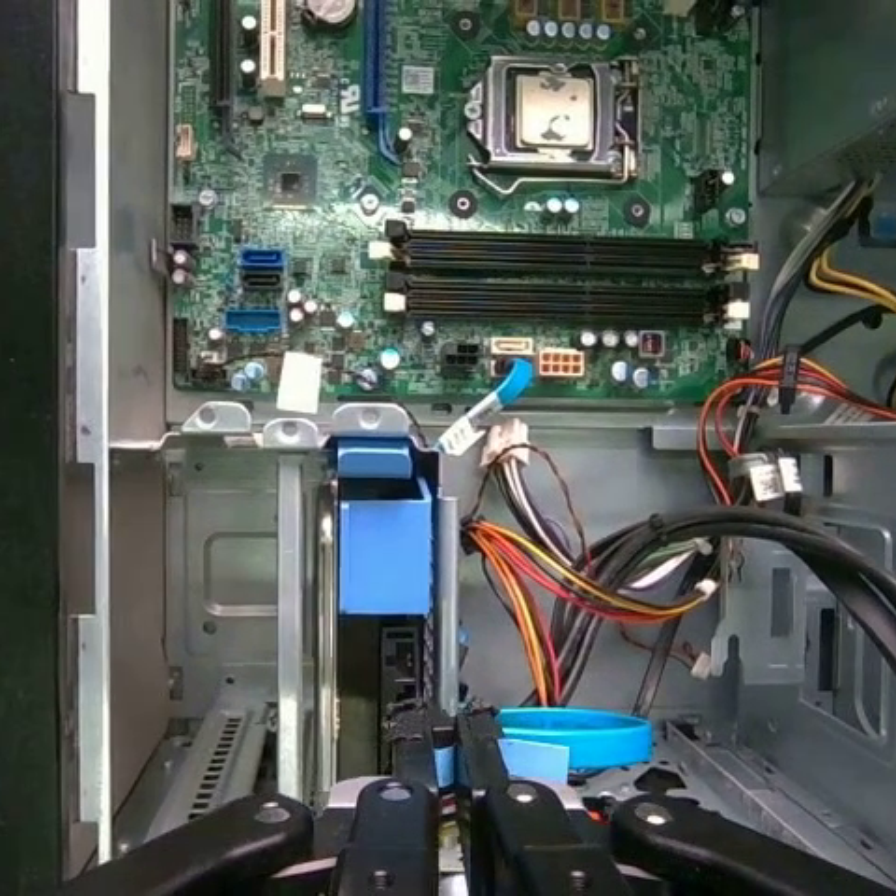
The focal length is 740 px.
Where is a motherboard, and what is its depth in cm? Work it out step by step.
Pixel: (428, 195)
Edges: (170, 201), (747, 201)
Span in pixels = 747 - 170 = 577 px
Actual span: about 24.9 cm
Distance from the camera = focal length * actual span / span in pixels = 740 * 24.9 / 577 = 31.9 cm
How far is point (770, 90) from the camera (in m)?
0.33
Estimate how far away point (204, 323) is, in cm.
30.6
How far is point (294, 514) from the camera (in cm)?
17.3
